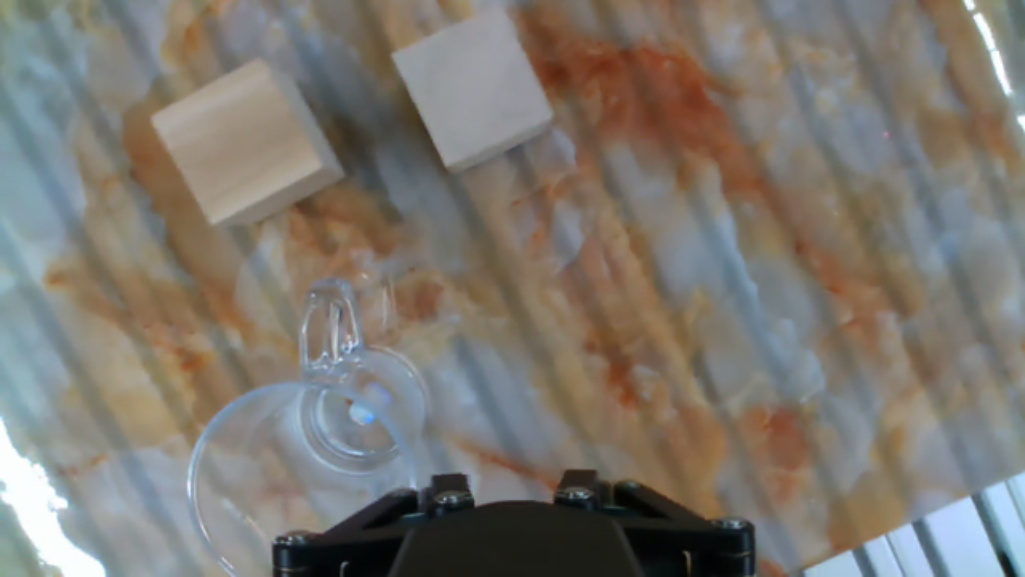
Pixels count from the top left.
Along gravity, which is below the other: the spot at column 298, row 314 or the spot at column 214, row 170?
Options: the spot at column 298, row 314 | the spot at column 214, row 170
the spot at column 298, row 314
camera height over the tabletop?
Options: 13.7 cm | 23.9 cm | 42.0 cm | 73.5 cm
42.0 cm
